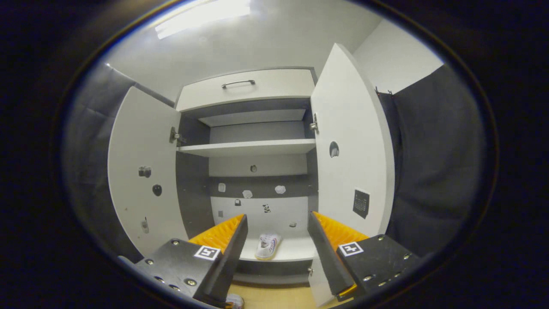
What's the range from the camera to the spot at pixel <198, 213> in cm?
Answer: 52.6 centimeters
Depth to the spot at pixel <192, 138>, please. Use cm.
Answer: 53.6 centimeters
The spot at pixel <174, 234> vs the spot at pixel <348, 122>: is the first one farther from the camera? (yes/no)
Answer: Yes
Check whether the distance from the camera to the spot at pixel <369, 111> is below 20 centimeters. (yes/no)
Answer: Yes
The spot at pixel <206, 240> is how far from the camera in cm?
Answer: 7.9 centimeters
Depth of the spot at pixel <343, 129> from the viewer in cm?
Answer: 21.9 centimeters
